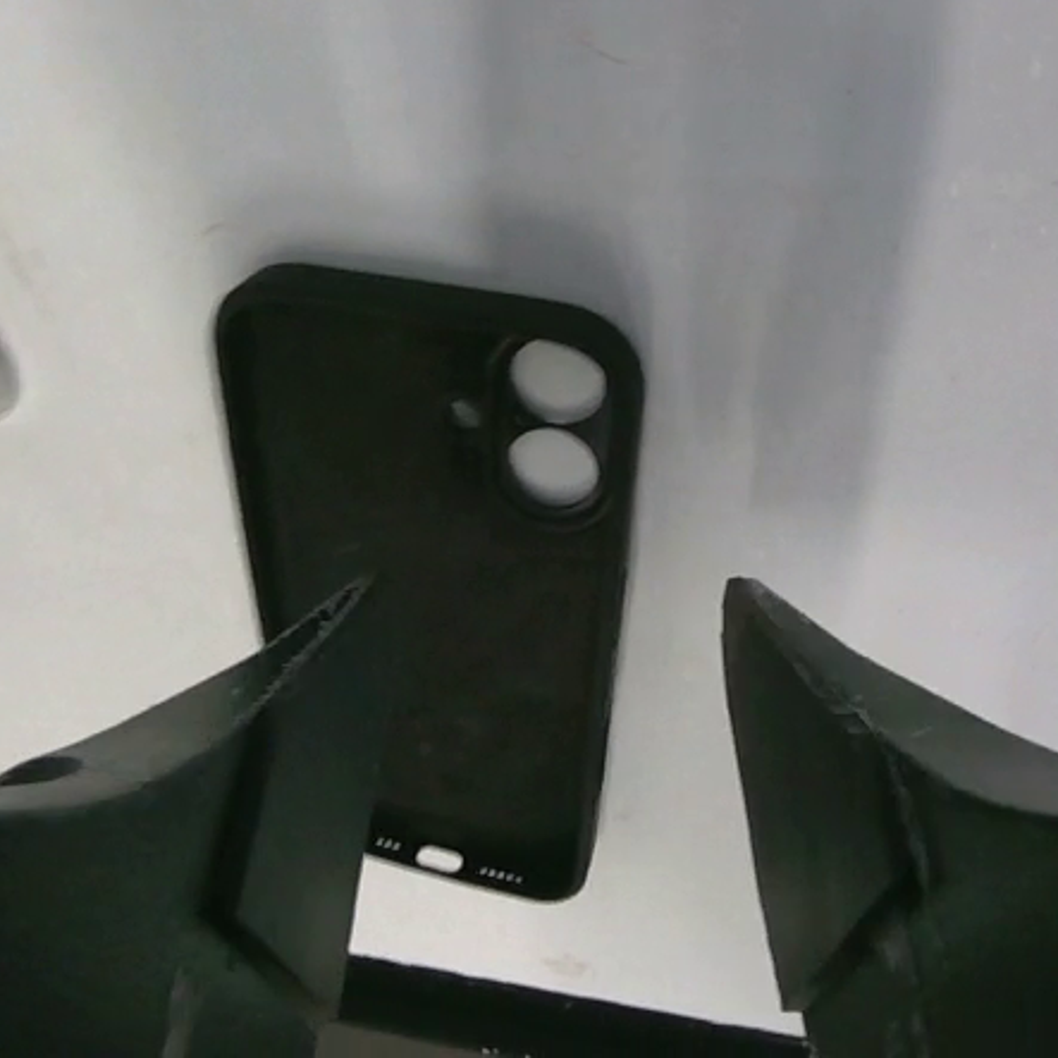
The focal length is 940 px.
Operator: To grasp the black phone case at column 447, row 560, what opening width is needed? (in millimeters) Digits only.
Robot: 79
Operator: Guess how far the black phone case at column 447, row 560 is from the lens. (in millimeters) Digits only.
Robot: 185
